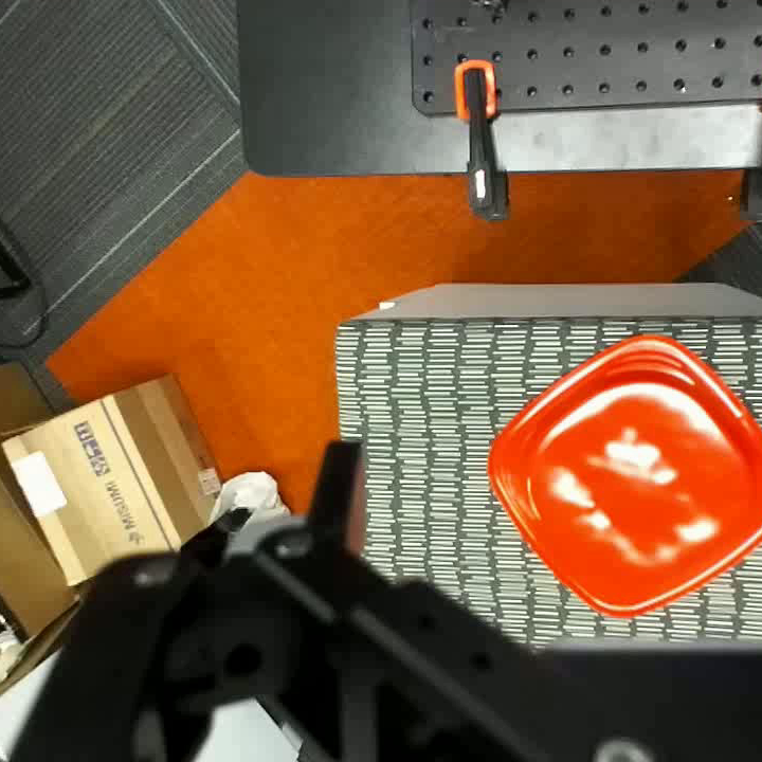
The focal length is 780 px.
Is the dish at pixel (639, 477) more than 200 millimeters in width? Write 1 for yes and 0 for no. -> 1
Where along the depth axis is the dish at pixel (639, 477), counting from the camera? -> 77.8 centimeters.
